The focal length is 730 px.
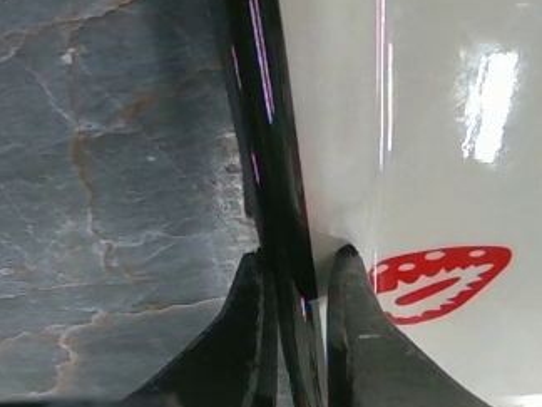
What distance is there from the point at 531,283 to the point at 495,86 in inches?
2.59

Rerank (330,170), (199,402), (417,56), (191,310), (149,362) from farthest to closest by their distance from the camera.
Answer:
(149,362)
(191,310)
(330,170)
(417,56)
(199,402)

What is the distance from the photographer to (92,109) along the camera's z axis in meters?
0.127

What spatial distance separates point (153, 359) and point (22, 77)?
0.333ft

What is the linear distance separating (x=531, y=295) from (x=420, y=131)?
0.221 ft

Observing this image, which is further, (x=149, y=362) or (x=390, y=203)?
(x=149, y=362)

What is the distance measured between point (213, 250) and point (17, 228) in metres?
0.041

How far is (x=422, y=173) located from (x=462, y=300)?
49 mm

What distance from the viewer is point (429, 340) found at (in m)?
0.187

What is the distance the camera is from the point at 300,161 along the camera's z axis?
0.132 meters

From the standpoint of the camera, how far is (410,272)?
16.1 centimetres

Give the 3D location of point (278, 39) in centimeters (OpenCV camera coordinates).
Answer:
(0.1, -2.5, 11.0)

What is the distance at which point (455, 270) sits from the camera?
162 mm

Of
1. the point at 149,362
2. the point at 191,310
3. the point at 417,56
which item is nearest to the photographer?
the point at 417,56

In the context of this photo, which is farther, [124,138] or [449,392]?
[124,138]

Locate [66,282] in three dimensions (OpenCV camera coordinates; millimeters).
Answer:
(-46, 18, 169)

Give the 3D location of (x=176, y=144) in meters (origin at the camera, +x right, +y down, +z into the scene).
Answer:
(-0.017, -0.011, 0.134)

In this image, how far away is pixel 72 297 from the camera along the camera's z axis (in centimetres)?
17.5

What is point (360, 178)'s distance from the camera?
0.446 ft

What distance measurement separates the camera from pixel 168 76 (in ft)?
0.396

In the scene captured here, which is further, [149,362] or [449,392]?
[149,362]

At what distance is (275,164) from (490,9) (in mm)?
44

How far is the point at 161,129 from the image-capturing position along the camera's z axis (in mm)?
131
